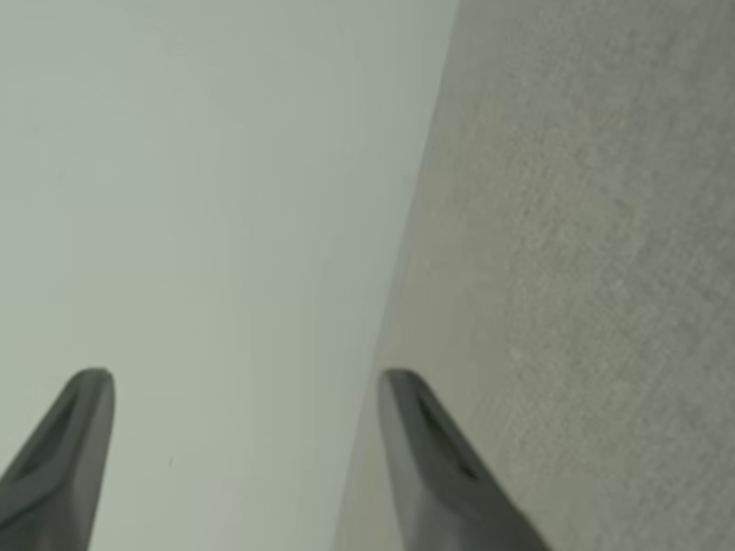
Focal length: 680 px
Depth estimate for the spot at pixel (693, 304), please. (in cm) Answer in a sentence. The spot at pixel (693, 304) appears at a camera distance of 18.6 cm.
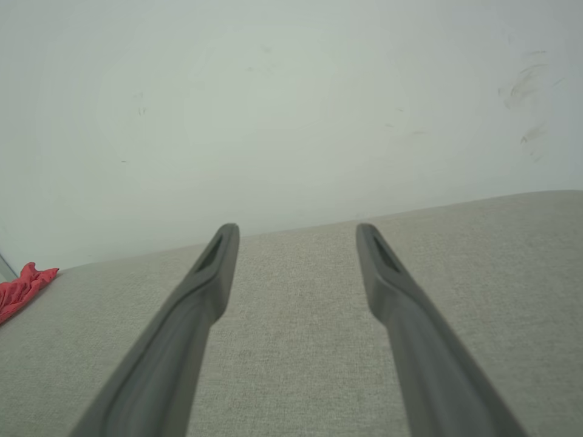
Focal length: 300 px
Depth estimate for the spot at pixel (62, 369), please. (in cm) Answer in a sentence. The spot at pixel (62, 369) appears at a camera distance of 32.9 cm.
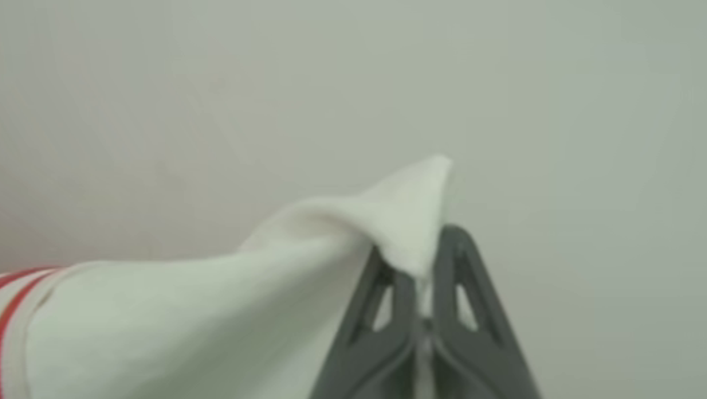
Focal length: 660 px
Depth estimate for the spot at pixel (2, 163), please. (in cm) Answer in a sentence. The spot at pixel (2, 163) appears at a camera distance of 32.8 cm.
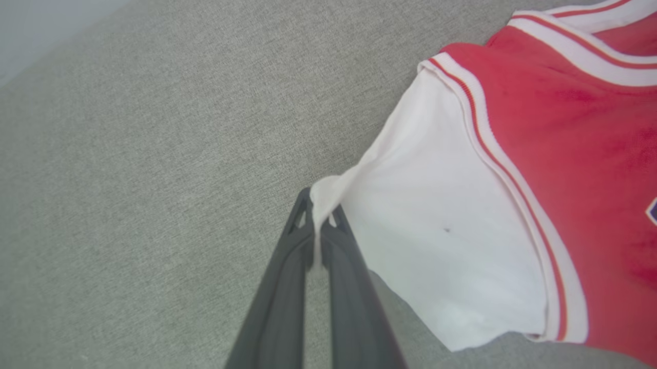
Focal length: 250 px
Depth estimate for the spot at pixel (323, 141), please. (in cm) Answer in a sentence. The spot at pixel (323, 141) appears at a camera distance of 15.9 cm.
